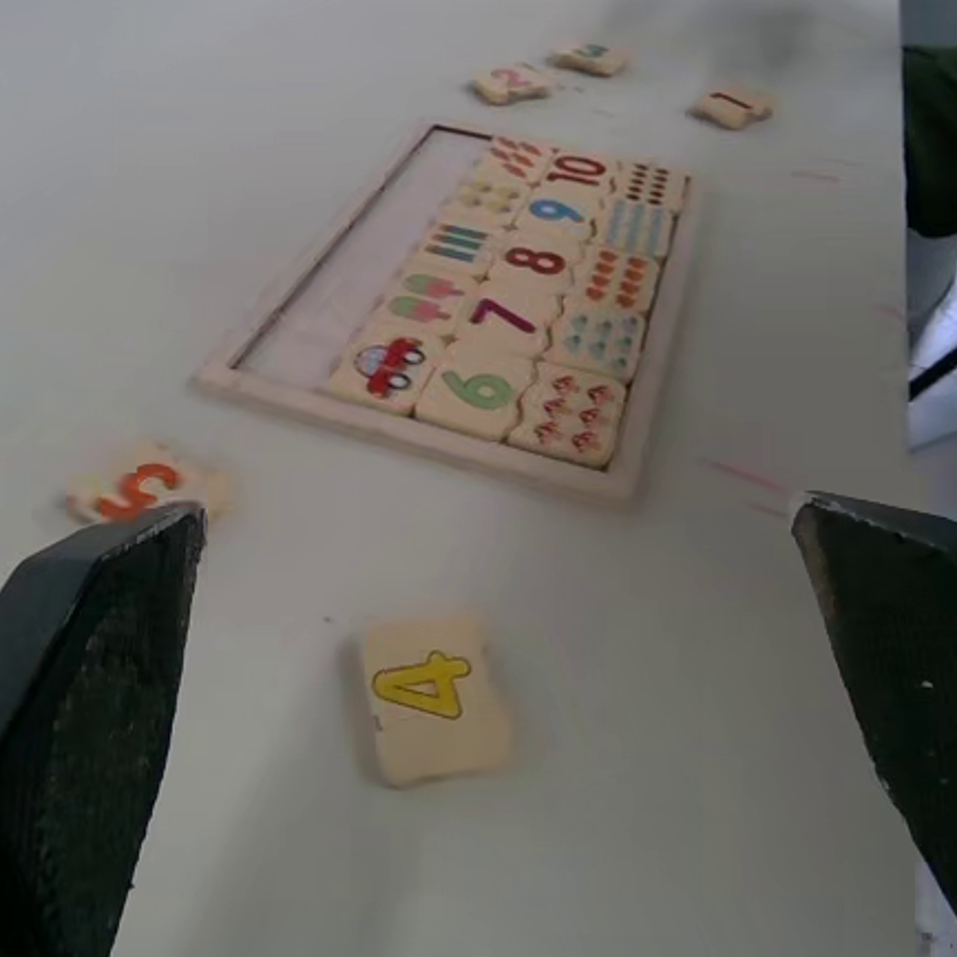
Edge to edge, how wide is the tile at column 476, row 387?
2.6 cm

